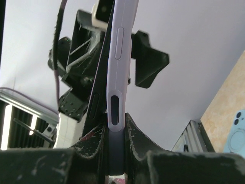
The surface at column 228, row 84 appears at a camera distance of 52.7 centimetres.
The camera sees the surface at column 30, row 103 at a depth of 83.3 centimetres.
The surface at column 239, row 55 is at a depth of 57.0 centimetres.
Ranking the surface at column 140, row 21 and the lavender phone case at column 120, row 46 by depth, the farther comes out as the surface at column 140, row 21.
